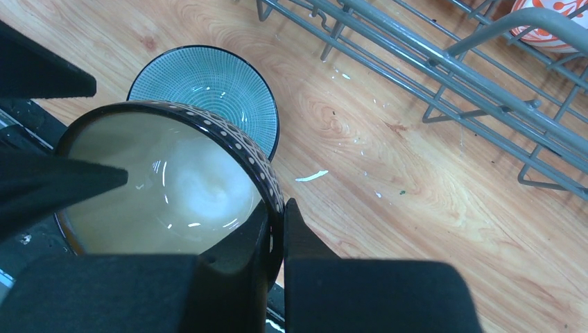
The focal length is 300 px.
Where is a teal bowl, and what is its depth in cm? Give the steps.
Location: (199, 75)
Edges: (148, 63), (277, 117)
Span in the image = √((277 - 148)² + (117 - 63)²) = 140 px
Real span ≈ 9.8 cm
Depth = focal length × real span / span in the image = 300 × 9.8 / 140 = 21.0 cm
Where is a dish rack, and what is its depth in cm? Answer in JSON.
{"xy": [340, 13], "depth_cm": 16.2}
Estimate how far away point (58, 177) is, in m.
0.108
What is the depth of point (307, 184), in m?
0.305
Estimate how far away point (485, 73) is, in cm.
30.4
